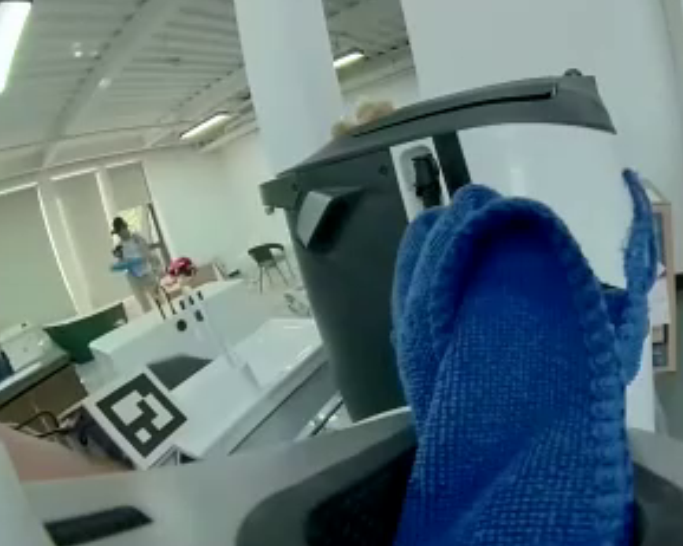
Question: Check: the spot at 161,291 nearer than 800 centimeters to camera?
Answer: yes

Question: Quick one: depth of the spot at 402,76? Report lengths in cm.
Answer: approx. 415.4 centimeters

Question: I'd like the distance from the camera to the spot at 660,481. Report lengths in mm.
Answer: approx. 47 millimeters

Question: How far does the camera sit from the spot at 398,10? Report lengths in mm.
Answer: approx. 3127 millimeters

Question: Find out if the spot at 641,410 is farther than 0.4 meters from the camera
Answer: yes

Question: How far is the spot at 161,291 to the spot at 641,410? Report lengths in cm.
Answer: approx. 369.9 centimeters

